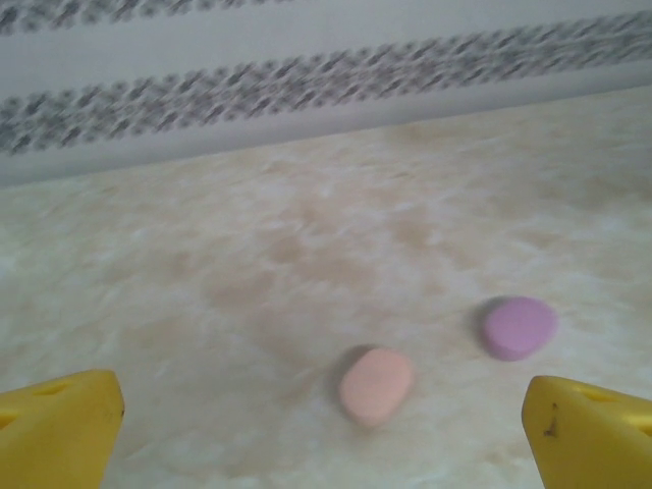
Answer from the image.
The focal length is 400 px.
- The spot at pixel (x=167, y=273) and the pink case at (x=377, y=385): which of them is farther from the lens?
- the spot at pixel (x=167, y=273)
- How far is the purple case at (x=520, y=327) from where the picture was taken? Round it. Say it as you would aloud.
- thirty-one centimetres
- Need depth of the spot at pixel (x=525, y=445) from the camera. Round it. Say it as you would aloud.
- twenty-eight centimetres
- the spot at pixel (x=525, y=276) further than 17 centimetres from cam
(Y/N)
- Y
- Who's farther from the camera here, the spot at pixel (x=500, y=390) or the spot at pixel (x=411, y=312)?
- the spot at pixel (x=411, y=312)
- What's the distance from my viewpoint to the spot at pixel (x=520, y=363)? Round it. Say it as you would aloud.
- thirty-two centimetres
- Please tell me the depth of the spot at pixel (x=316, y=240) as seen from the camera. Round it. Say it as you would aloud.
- forty-two centimetres
